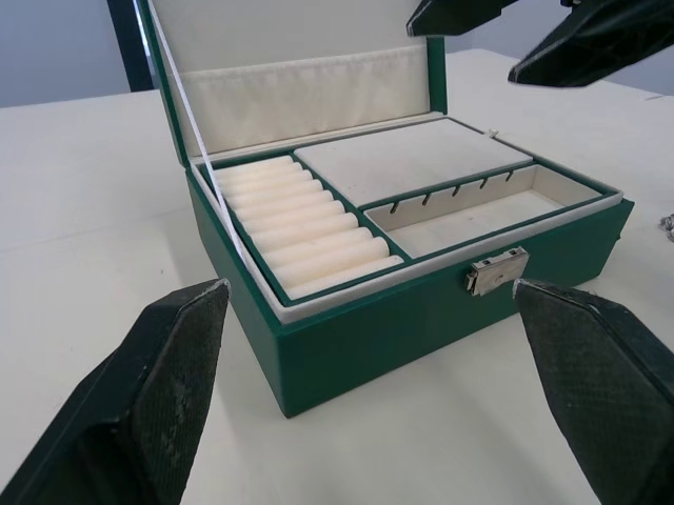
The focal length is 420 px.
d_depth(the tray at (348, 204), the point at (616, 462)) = 17 cm.
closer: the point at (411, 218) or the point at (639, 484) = The point at (639, 484).
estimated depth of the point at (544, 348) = 9 cm.
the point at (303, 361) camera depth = 17 cm.
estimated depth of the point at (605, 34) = 12 cm.
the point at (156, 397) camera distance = 6 cm.
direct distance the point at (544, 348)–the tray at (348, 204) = 16 cm.
